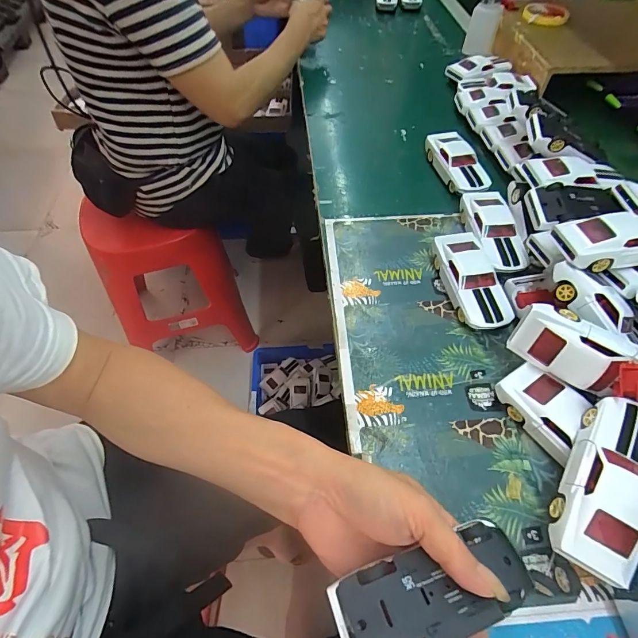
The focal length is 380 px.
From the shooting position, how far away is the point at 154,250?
2.967ft

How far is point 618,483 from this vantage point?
27.2 cm

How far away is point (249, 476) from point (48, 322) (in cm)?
19.4

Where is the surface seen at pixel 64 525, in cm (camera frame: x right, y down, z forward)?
(-23.0, 18.6, 34.6)

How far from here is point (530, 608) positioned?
10.96 inches

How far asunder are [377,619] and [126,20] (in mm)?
759

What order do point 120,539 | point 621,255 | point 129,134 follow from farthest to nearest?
1. point 129,134
2. point 120,539
3. point 621,255

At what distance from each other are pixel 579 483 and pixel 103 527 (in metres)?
0.44

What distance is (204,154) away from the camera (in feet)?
2.60

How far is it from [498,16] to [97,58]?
29.39 inches

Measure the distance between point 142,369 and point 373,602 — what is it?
256 mm

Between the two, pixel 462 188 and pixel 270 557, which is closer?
pixel 462 188

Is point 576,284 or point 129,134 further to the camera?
point 129,134

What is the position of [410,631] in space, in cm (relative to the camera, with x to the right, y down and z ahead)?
(5.1, 17.5, 21.4)

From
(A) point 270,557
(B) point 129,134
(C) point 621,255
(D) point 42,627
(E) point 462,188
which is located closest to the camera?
(D) point 42,627

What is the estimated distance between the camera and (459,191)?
20.62 inches

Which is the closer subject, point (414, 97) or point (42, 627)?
point (42, 627)

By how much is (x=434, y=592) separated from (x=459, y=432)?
14.7cm

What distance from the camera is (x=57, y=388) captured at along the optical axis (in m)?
0.32

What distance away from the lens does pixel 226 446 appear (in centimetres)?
29.2

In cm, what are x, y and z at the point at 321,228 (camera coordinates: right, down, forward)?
(0.3, -12.5, 52.9)

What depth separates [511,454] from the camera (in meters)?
0.34

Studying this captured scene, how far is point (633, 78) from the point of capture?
0.67 m
